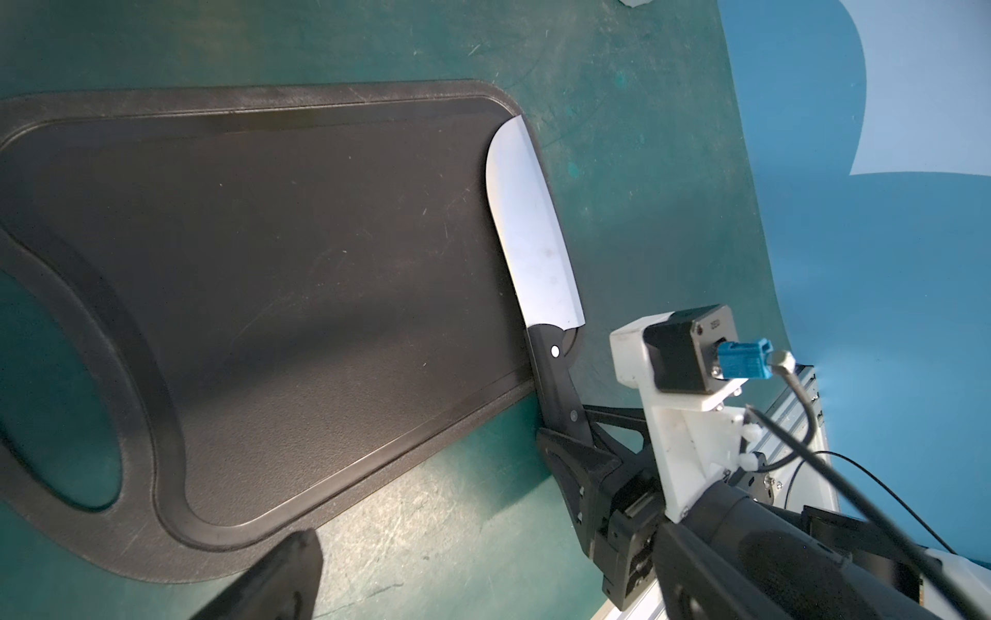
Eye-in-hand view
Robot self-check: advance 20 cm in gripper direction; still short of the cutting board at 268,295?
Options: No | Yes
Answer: No
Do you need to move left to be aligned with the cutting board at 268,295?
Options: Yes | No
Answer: Yes
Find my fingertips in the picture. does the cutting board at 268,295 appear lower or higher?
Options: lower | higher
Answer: higher
